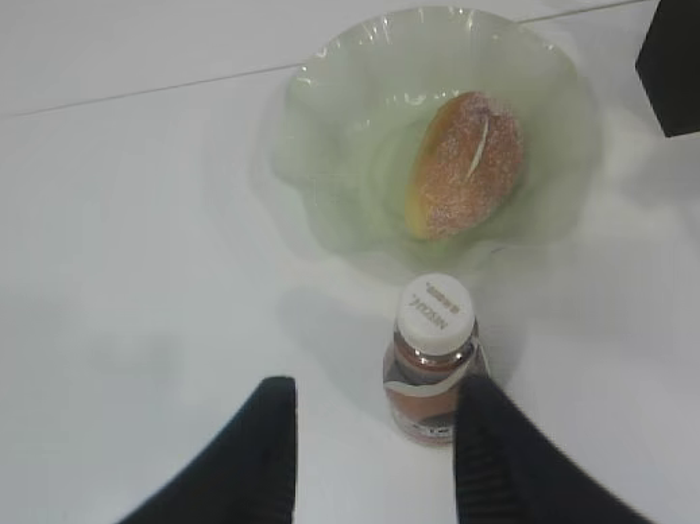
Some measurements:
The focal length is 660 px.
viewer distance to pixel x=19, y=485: 43 cm
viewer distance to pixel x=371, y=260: 46 cm
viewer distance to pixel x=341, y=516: 39 cm
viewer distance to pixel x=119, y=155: 53 cm
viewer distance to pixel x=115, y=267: 49 cm
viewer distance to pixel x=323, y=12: 57 cm
